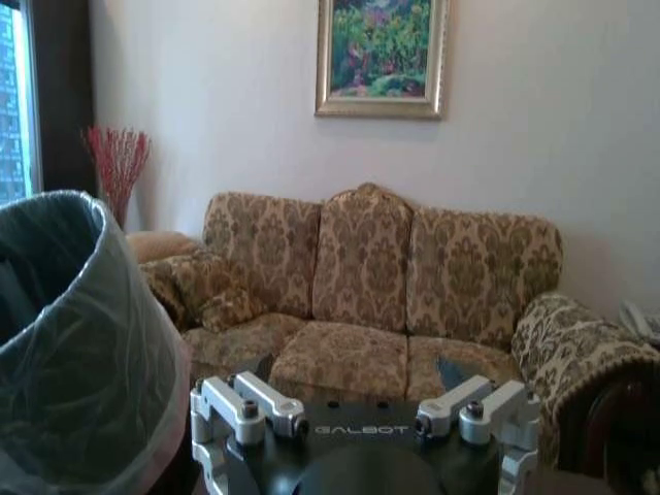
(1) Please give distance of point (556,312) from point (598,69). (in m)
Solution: Straight line: 1.14 m.
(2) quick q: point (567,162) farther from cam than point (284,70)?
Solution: No
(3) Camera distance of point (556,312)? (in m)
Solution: About 1.47 m from the camera.
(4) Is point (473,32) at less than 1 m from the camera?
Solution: No
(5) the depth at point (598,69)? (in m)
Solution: Estimated at 1.85 m.
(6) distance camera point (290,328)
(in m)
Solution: I'd say 1.81 m.
